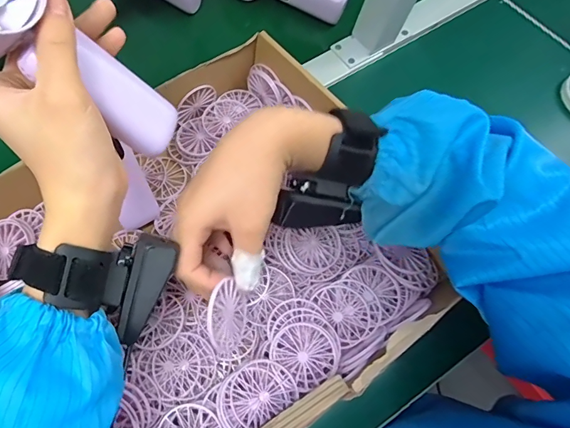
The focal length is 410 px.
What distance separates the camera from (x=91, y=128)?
0.204 metres

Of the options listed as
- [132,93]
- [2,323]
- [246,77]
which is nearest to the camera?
[2,323]

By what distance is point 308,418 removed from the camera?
28.4 cm

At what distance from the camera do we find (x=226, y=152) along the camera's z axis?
259 millimetres

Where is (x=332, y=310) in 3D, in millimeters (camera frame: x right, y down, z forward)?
(37, 81, 352)

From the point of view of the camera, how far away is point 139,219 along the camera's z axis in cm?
37.5

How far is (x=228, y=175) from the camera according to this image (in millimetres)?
260

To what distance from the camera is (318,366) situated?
0.332 metres

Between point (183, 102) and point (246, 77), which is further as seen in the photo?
point (246, 77)

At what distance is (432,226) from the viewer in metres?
0.292

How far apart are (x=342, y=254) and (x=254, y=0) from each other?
36.9cm

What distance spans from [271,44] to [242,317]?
26.0 cm

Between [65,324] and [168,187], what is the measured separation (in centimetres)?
21.9

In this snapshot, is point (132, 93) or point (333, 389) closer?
point (132, 93)

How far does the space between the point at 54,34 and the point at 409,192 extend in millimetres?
229

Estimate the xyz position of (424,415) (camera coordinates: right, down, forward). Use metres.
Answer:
(0.106, 0.160, 0.348)

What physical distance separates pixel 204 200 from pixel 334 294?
0.505ft

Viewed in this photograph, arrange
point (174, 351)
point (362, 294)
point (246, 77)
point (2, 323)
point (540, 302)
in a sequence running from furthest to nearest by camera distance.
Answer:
point (246, 77), point (362, 294), point (174, 351), point (540, 302), point (2, 323)

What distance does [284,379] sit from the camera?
0.319 meters

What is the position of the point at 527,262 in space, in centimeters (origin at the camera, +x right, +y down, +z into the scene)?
(14.5, 3.0, 28.4)

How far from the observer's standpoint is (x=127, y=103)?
23.8 centimetres

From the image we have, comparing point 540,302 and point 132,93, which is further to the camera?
point 540,302

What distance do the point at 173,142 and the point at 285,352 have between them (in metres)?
0.240
